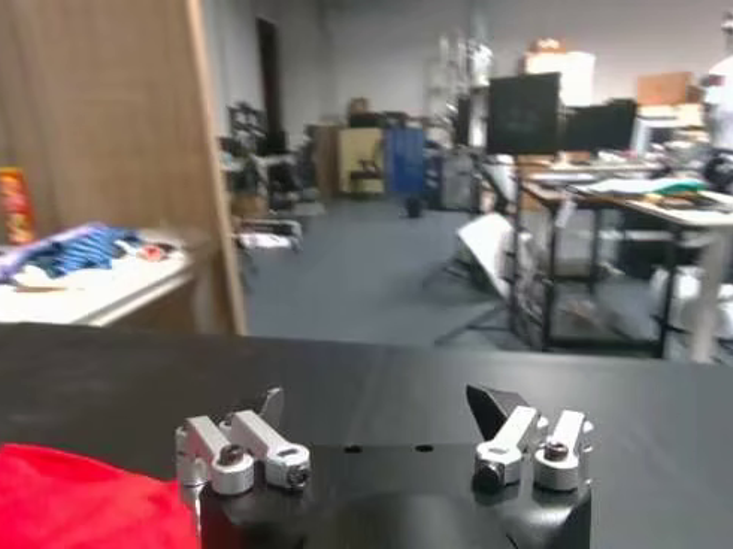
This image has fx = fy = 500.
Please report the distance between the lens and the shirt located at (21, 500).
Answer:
32.2 centimetres
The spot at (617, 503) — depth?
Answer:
35.9 centimetres
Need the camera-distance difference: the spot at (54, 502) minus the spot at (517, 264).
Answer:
-193.4 centimetres
